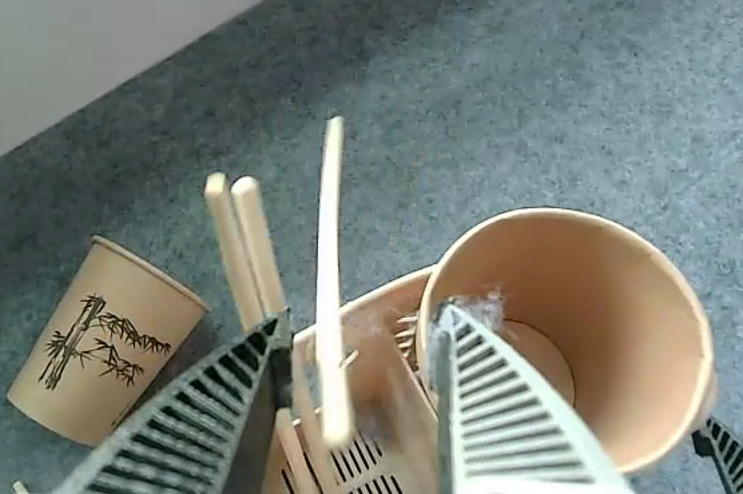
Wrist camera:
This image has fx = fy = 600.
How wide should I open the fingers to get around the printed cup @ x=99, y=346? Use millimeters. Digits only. 59
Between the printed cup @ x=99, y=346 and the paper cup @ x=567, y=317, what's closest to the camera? paper cup
